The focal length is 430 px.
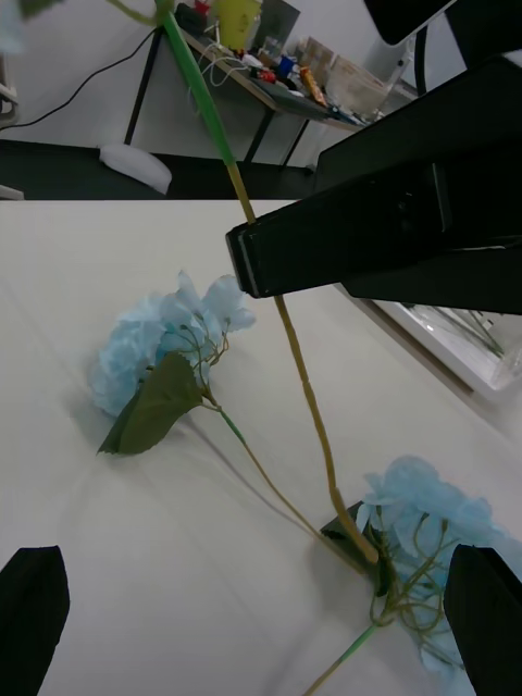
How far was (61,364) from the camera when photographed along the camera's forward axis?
0.355m

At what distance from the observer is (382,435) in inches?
19.18

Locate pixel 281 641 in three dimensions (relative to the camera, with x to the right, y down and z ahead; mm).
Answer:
(15, 196, 282)

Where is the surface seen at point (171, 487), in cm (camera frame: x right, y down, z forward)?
(-6.6, 10.6, 32.3)

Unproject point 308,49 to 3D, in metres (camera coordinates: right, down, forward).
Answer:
(0.296, -1.791, 2.523)

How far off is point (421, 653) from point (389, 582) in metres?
0.063

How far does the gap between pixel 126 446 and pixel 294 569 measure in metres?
0.157

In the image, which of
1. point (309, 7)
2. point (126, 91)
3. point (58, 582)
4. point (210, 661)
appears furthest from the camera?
point (309, 7)

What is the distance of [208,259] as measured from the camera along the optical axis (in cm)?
58.0

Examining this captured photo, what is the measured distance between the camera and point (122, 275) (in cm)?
47.4

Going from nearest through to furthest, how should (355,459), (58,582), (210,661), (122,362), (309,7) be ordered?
(58,582)
(210,661)
(122,362)
(355,459)
(309,7)

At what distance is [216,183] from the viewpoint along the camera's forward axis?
106.52 inches

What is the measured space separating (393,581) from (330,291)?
0.453 meters

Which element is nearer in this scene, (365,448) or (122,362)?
(122,362)

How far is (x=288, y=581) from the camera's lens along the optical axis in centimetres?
31.4

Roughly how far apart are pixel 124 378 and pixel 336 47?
3245mm

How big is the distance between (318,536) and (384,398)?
0.239 m

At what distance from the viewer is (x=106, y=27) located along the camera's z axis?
5.952 feet

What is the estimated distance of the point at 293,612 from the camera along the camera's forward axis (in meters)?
0.299

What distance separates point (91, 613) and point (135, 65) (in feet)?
7.858

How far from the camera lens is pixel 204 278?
0.545 metres

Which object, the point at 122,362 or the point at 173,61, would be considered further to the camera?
the point at 173,61

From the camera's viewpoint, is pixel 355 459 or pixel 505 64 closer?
pixel 505 64
